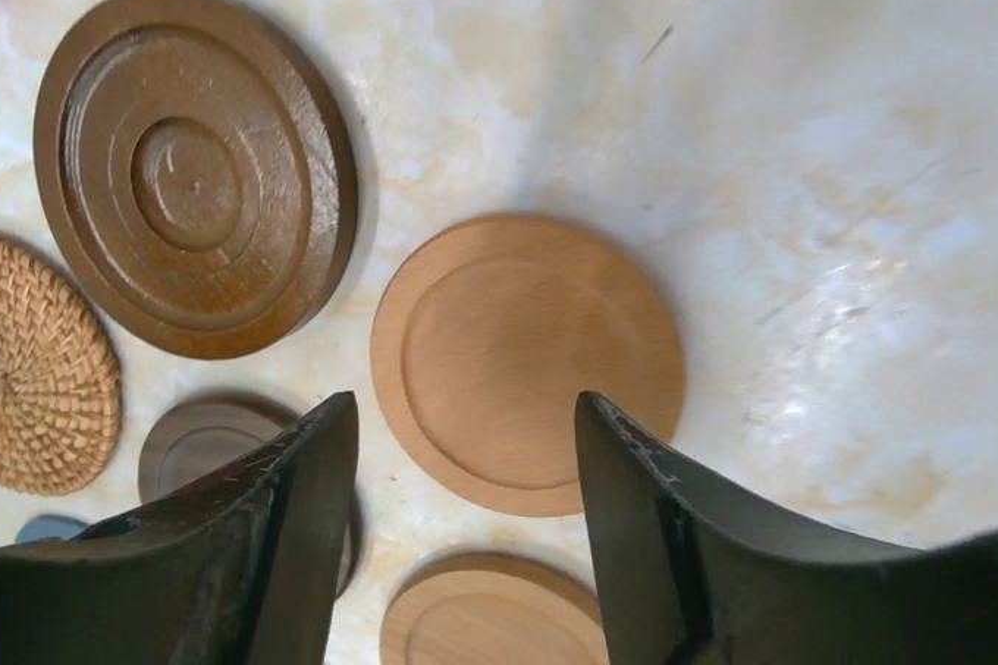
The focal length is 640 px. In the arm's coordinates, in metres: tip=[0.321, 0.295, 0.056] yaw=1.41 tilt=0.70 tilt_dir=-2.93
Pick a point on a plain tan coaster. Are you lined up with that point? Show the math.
Plain tan coaster: pixel (529, 357)
Going straight down, the gripper lands at: (503, 363)
Error right in the image ~ 0.007 m
Error up in the image ~ 0.003 m
Image right, in the arm's axes = (cos(yaw), sin(yaw)) = (cos(1.41), sin(1.41)) = (0.160, 0.987)
Image up, in the arm's axes = (-sin(yaw), cos(yaw)) = (-0.987, 0.160)
Move = error right * image right + error up * image up = 0.007 * (0.160, 0.987) + 0.003 * (-0.987, 0.160) = (-0.002, 0.007) m
New position = tip + move = (0.321, 0.295) + (-0.002, 0.007) = (0.319, 0.302) m
Length of the move = sqrt((-0.002)**2 + 0.007**2) = 0.007 m
Lined up (within 0.02 m)? 0.007 < 0.02, so yes
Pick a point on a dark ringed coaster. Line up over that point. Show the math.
Dark ringed coaster: pixel (195, 166)
Going straight down, the gripper lands at: (503, 363)
Error right in the image ~ -0.097 m
Error up in the image ~ 0.054 m
Image right, in the arm's axes = (cos(yaw), sin(yaw)) = (cos(1.41), sin(1.41)) = (0.160, 0.987)
Image up, in the arm's axes = (-sin(yaw), cos(yaw)) = (-0.987, 0.160)
Move = error right * image right + error up * image up = -0.097 * (0.160, 0.987) + 0.054 * (-0.987, 0.160) = (-0.069, -0.087) m
New position = tip + move = (0.321, 0.295) + (-0.069, -0.087) = (0.252, 0.208) m
Length of the move = sqrt((-0.069)**2 + (-0.087)**2) = 0.111 m
Already lined up (within 0.02 m)? 0.111 >= 0.02, so no
